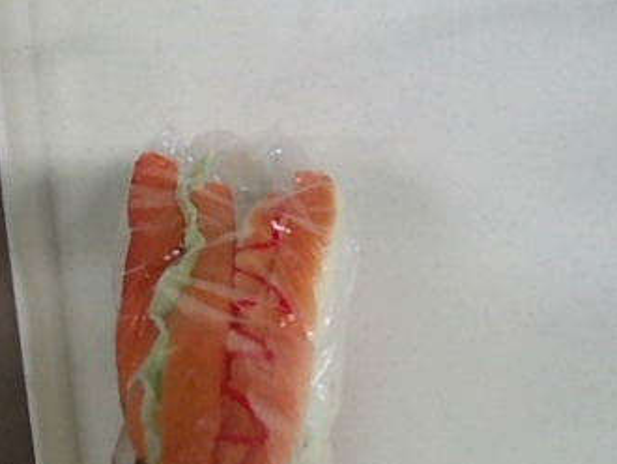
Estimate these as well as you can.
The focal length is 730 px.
Input: Looking at this photo, what's the depth of the surface at [468, 298]?
Output: approximately 24.1cm
Input: Find the real distance, not the image one, between the surface at [47, 229] and the surface at [468, 298].
Output: approximately 13.7cm
Input: i need the depth for the surface at [163, 146]
Output: approximately 22.1cm
Input: Distance of the surface at [47, 229] from the lens?
Output: approximately 22.2cm
